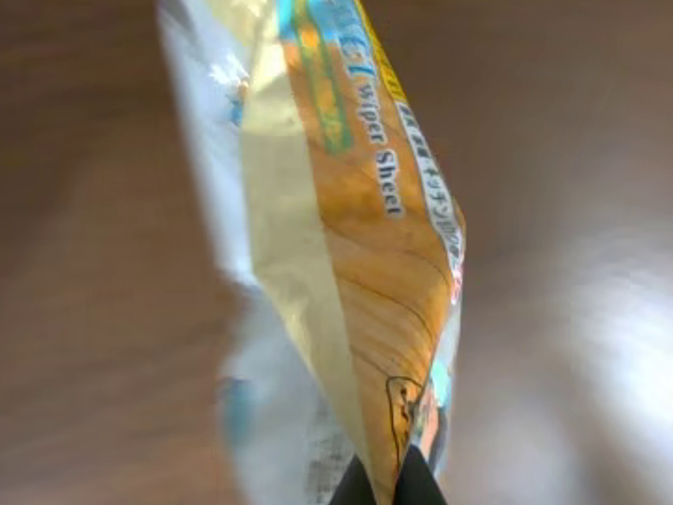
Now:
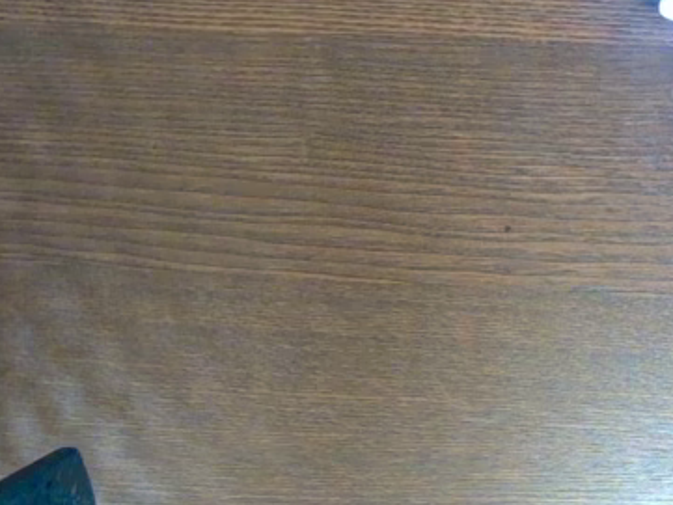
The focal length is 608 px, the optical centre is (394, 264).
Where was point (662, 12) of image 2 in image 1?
out of view
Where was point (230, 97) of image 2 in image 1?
out of view
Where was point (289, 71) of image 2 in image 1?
out of view
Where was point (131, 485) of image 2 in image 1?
out of view
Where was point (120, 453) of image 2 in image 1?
out of view
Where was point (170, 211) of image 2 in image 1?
out of view
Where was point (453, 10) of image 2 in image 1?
out of view
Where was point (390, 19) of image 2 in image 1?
out of view
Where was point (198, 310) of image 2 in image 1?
out of view
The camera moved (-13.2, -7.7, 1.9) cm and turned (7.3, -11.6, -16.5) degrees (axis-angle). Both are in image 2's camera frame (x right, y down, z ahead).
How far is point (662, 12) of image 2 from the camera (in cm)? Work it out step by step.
In image 1: out of view, so can't triangulate
Depth by eye: about 24.6 cm
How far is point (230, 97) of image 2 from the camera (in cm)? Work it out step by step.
In image 1: out of view, so can't triangulate
Depth by eye: about 26.2 cm
